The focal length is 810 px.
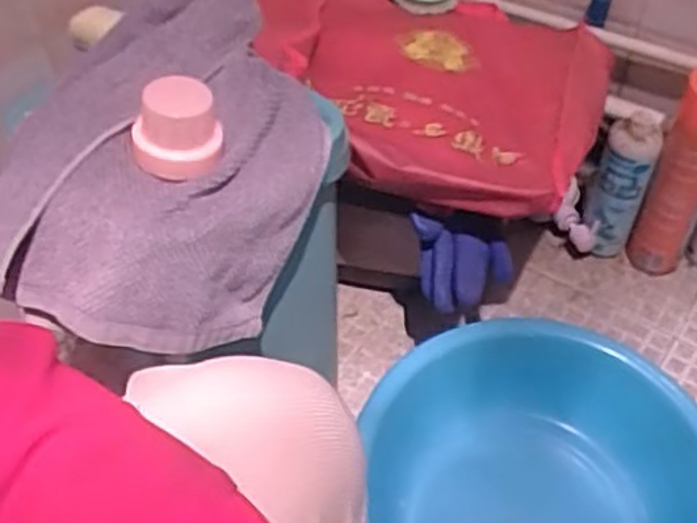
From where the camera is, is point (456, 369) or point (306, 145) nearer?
point (306, 145)

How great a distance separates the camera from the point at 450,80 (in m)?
0.834

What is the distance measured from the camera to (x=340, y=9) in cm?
93.9

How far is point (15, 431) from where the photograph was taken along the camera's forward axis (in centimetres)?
29.5

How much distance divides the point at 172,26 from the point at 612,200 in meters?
0.557

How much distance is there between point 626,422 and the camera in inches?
30.35

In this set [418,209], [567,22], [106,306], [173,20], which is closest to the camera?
[106,306]

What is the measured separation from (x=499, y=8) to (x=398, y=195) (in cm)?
35.3

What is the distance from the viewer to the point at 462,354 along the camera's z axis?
0.787 meters

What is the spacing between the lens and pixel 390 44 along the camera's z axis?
865 mm

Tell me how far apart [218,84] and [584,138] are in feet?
1.330

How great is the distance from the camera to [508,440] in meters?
0.793

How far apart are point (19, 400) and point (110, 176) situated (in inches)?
10.71

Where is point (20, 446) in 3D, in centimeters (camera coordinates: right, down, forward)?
(-11.7, 6.6, 29.4)

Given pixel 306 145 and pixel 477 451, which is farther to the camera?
pixel 477 451

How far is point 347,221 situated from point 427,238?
120 millimetres

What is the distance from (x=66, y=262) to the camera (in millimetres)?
552

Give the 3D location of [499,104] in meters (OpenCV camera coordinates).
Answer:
(0.151, -0.157, 0.809)

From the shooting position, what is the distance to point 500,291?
3.209 feet

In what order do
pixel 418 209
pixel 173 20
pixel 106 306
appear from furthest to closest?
pixel 418 209, pixel 173 20, pixel 106 306

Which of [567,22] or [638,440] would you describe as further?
[567,22]

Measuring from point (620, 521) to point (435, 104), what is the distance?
0.435 m

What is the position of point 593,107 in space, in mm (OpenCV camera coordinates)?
(257, -162, 844)
